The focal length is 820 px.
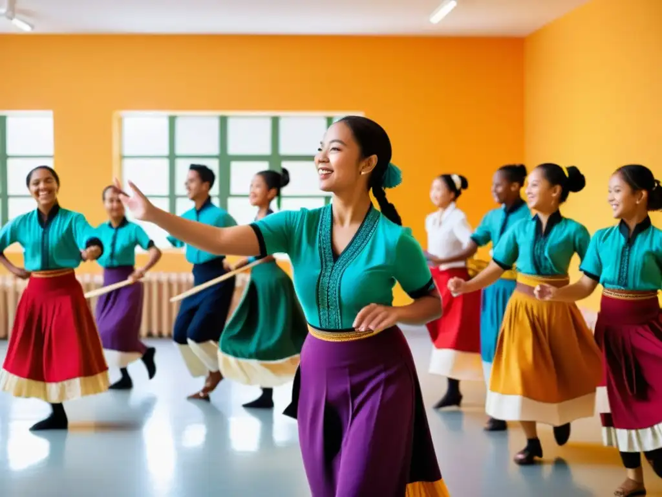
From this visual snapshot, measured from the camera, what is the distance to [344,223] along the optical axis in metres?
2.16

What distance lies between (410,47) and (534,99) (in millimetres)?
1357

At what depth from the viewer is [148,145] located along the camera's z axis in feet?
28.0

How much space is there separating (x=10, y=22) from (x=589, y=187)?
5.42m

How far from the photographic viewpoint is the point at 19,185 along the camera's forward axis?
8.61m

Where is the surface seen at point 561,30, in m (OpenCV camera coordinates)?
(2.08, -1.97, 7.39)

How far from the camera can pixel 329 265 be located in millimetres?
2104

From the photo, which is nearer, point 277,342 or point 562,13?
point 277,342

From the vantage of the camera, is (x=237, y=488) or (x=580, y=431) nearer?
(x=237, y=488)

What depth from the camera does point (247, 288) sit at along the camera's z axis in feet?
16.4

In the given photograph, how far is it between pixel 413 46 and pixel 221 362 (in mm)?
4584

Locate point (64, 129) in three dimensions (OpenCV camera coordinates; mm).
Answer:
(-2656, -1191, 8172)

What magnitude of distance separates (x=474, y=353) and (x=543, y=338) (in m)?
1.19

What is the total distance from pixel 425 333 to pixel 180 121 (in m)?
3.35

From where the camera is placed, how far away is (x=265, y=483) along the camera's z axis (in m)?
3.57

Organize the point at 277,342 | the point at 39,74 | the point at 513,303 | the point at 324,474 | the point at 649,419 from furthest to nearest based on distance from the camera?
the point at 39,74, the point at 277,342, the point at 513,303, the point at 649,419, the point at 324,474

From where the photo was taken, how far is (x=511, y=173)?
15.7 ft

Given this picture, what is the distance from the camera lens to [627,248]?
11.0 feet

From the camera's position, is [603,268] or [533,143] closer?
[603,268]

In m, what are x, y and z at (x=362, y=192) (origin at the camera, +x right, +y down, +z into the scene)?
(0.08, -0.15, 2.18)

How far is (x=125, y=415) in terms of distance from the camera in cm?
482

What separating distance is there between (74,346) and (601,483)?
8.76 feet

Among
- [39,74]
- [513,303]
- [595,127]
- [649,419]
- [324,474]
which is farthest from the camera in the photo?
[39,74]
